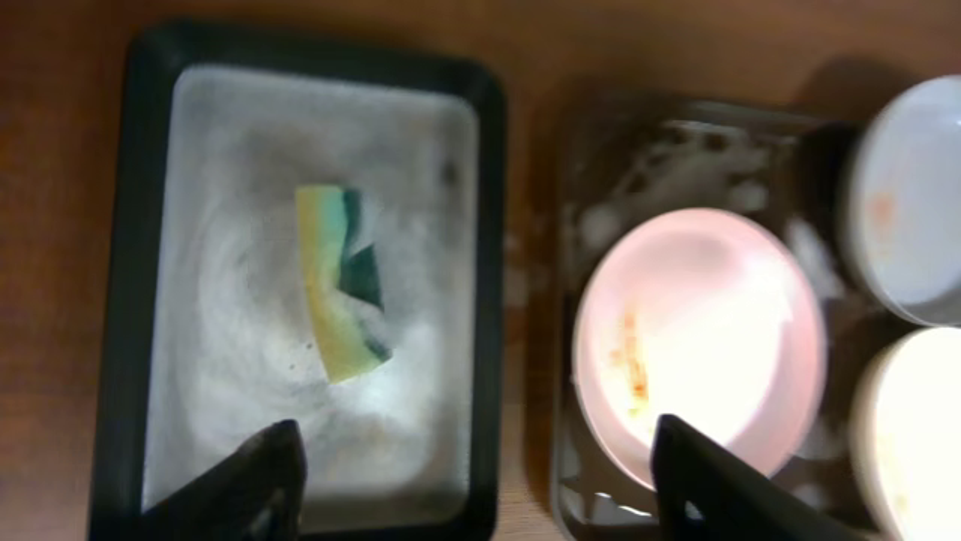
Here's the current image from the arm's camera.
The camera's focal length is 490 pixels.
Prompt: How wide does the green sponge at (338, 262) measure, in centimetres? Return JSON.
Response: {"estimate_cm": 3.5}

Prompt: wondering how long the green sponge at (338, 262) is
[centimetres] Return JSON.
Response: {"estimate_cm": 9.0}

